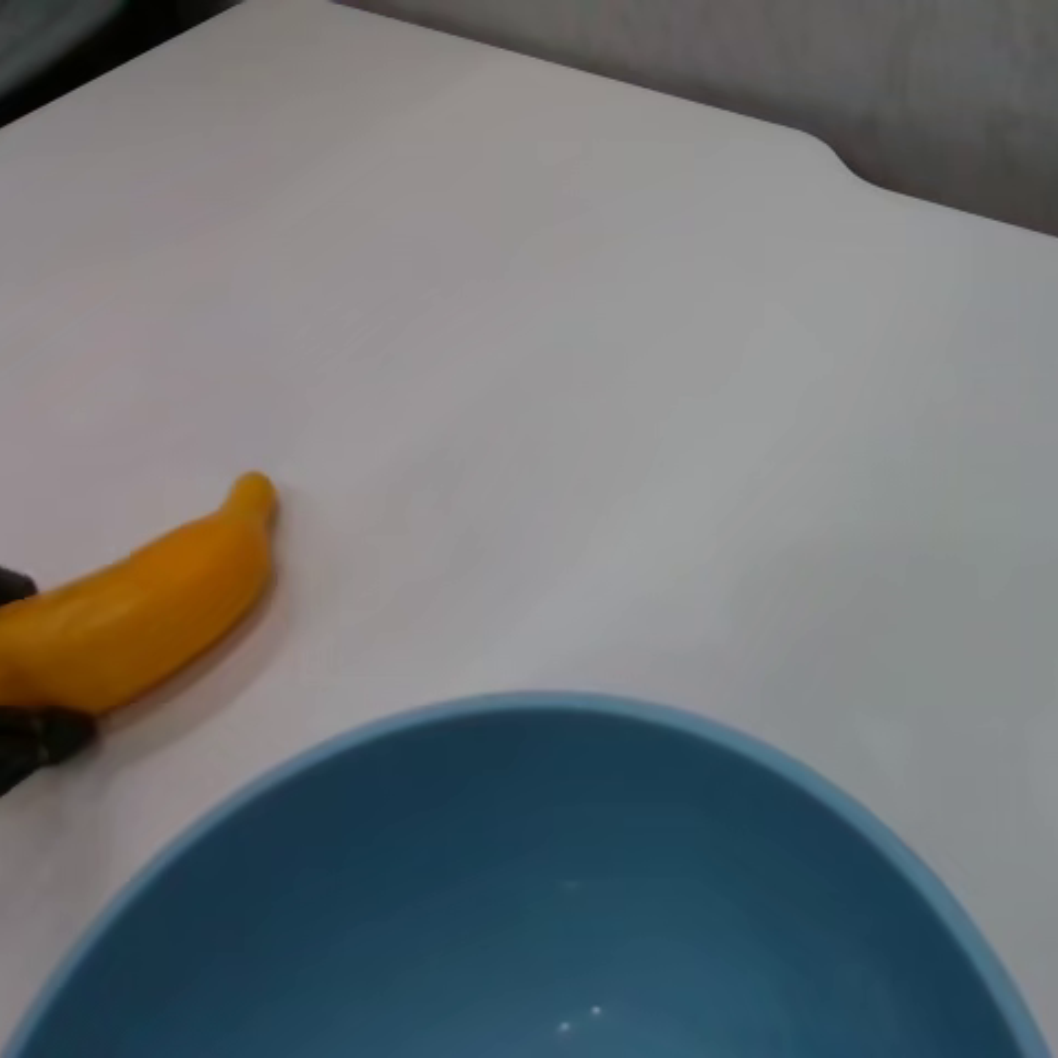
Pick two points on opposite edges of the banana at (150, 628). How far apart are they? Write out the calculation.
Physical size ≈ 3.7 cm
Endpoints: (115, 564), (176, 676)
Size in pixels = √((176 − 115)² + (676 − 564)²) = 128 px
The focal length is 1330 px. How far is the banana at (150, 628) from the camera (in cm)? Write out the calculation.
Distance = focal length × physical size / size in pixels = 1330 × 3.7 / 128 = 38.4 cm
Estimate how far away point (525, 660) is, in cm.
39.7
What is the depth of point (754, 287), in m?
0.529
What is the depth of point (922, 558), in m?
0.410
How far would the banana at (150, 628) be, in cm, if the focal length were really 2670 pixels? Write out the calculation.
Distance = focal length × physical size / size in pixels = 2670 × 3.7 / 128 = 77.2 cm
